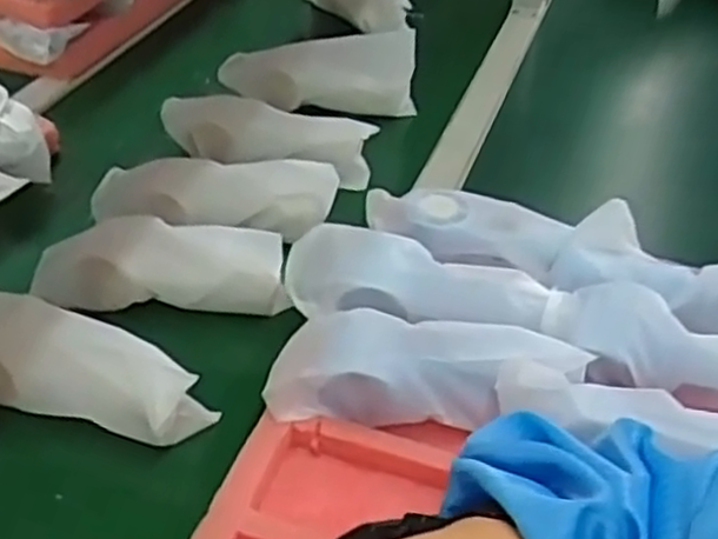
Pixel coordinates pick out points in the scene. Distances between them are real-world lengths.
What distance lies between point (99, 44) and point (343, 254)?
51.9 centimetres

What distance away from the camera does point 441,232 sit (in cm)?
64.9

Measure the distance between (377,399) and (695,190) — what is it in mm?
892

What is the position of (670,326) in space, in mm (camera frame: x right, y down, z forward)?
(204, 37, 569)

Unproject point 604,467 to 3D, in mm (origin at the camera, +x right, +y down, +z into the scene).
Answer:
(110, 89, 388)

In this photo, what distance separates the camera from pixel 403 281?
585mm

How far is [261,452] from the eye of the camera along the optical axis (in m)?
0.540

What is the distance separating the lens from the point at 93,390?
54.6 cm

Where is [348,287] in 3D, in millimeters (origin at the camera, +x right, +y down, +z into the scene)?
(-7, 12, 589)

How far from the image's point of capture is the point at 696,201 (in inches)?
50.07

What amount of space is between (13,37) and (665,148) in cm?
87.1

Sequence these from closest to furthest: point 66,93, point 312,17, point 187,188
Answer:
point 187,188
point 66,93
point 312,17

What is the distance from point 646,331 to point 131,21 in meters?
0.717

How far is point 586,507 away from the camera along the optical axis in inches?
14.25

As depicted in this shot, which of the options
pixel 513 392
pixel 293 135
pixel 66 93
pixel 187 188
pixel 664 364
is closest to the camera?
pixel 513 392

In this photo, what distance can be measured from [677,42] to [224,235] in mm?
817

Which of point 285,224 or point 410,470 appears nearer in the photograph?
point 410,470

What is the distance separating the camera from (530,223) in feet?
2.220

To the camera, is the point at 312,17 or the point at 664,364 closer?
the point at 664,364

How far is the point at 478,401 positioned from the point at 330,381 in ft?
0.313

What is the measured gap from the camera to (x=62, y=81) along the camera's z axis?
935 mm

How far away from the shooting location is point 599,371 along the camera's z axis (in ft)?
1.844

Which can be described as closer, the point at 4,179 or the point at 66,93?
the point at 4,179
